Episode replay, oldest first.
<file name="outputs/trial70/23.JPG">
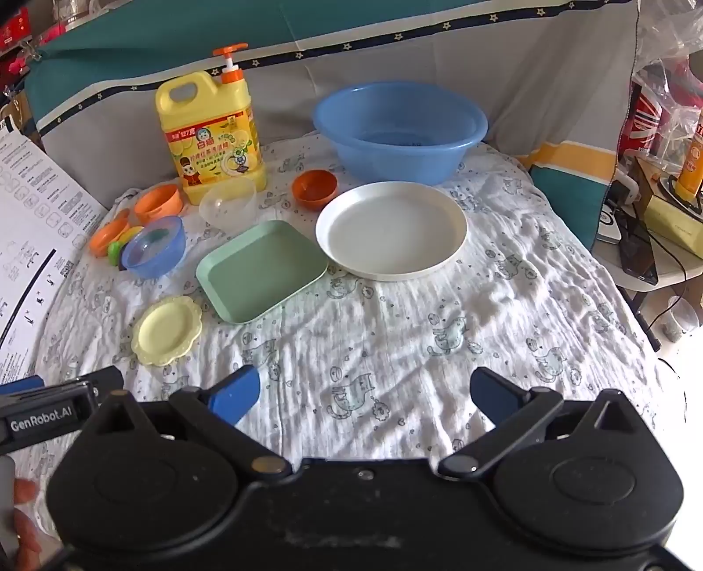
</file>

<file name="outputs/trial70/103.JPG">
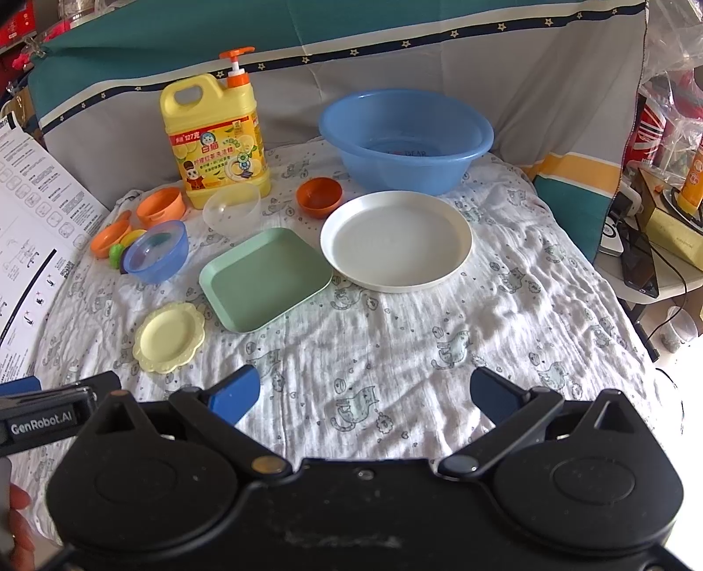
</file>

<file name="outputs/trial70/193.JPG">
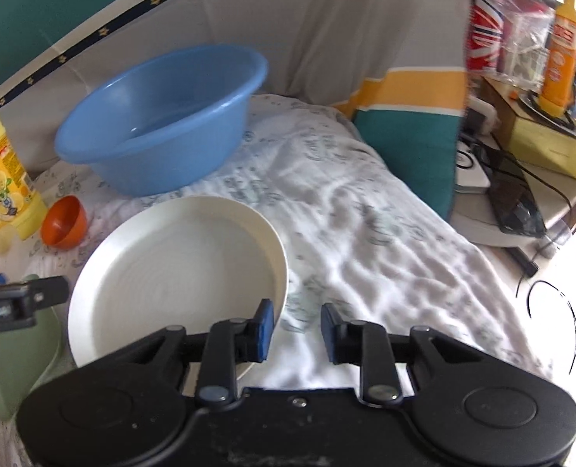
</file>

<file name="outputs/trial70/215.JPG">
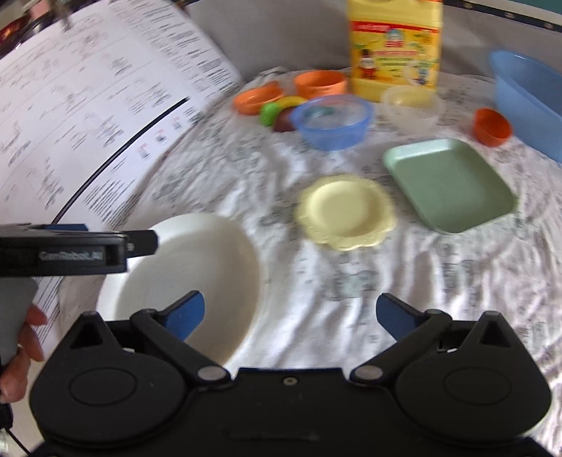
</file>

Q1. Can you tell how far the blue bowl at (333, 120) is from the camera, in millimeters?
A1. 372 mm

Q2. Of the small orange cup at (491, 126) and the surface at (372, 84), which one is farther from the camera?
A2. the surface at (372, 84)

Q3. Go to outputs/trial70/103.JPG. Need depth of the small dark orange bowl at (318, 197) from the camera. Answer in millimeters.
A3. 466 mm

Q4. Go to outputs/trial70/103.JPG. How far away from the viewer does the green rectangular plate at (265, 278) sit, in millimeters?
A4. 386 mm

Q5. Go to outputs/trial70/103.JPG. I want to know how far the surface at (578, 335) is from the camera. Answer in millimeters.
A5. 303 mm

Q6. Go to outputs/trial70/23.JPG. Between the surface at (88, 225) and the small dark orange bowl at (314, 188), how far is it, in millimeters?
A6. 584 mm

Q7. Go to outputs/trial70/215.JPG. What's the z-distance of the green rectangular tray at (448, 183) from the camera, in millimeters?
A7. 266 mm

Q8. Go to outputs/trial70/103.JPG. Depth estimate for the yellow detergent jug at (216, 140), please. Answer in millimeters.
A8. 420 mm

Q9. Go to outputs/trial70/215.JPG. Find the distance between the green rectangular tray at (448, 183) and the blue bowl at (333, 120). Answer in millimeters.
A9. 192 mm

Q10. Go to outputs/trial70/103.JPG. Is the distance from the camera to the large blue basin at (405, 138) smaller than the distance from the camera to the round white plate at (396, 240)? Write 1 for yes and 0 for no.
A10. 0

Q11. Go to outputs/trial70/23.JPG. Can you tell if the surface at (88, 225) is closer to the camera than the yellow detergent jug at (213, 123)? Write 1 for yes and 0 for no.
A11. 0

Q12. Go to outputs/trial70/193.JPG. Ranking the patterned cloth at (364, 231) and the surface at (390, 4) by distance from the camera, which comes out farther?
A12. the surface at (390, 4)

